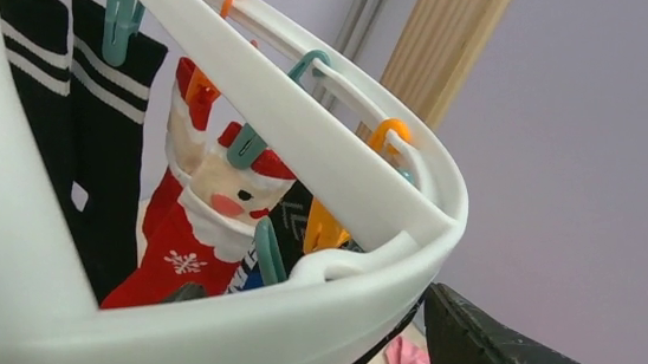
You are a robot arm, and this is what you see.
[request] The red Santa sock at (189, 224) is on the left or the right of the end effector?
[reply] left
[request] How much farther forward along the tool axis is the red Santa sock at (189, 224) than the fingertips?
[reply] ~11.5 centimetres
